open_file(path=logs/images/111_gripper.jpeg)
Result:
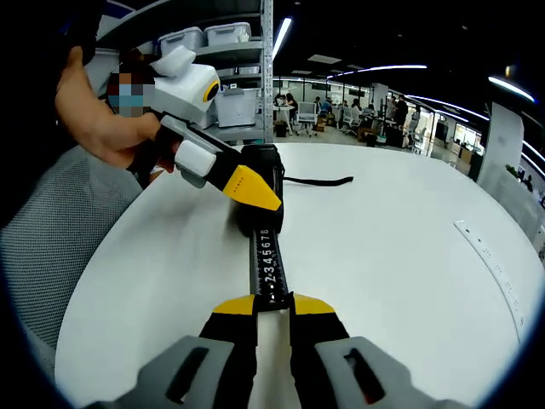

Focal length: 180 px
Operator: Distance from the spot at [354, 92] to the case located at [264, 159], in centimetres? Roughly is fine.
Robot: 657 centimetres
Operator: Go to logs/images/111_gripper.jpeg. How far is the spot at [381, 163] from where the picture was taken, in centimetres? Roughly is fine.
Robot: 41 centimetres
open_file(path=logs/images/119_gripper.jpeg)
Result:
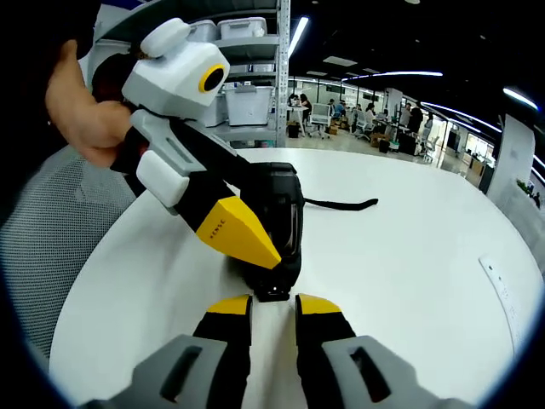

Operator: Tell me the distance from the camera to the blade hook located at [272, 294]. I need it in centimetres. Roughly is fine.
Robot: 13 centimetres
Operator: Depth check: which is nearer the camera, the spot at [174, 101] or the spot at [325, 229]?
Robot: the spot at [174, 101]
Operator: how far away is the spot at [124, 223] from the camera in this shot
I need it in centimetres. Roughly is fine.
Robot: 20 centimetres
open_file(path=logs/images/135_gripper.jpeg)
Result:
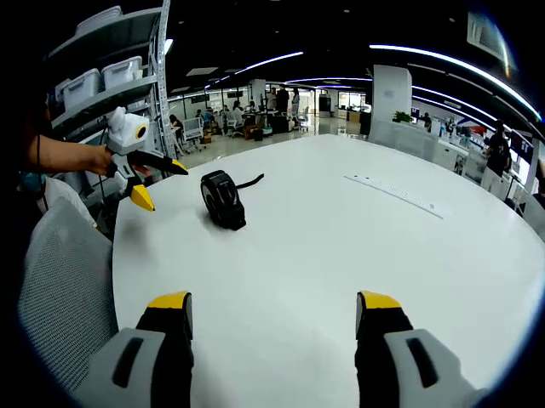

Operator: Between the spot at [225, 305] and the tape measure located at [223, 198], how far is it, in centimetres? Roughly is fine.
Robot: 16 centimetres
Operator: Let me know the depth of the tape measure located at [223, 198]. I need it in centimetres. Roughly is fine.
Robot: 28 centimetres
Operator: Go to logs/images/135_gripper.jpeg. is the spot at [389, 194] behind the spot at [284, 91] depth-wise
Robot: no
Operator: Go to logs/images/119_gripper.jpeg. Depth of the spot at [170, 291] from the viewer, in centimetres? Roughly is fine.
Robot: 13 centimetres
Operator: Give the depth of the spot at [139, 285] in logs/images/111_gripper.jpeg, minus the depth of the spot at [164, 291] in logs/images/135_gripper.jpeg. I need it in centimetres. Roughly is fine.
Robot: -6 centimetres
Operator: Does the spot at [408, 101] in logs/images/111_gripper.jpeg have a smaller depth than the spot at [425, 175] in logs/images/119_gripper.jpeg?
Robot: no
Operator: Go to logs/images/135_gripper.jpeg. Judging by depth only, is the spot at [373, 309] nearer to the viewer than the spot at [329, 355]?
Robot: yes
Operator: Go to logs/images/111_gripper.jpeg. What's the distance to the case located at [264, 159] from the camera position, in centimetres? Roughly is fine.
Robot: 17 centimetres
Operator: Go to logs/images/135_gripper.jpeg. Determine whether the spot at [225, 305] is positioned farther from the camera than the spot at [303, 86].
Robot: no
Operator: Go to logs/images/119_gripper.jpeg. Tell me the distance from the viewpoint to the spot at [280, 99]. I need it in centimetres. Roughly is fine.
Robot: 78 centimetres
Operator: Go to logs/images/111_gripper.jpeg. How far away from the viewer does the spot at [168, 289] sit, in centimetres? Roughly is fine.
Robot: 13 centimetres
